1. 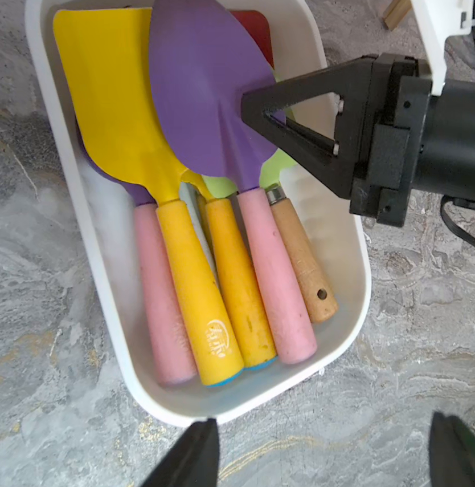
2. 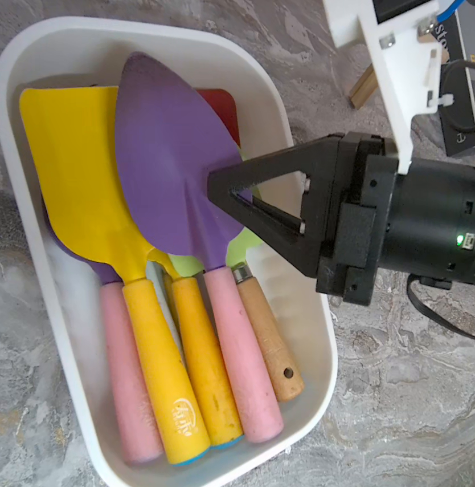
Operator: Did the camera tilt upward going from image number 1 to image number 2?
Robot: yes
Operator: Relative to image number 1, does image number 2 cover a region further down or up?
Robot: up
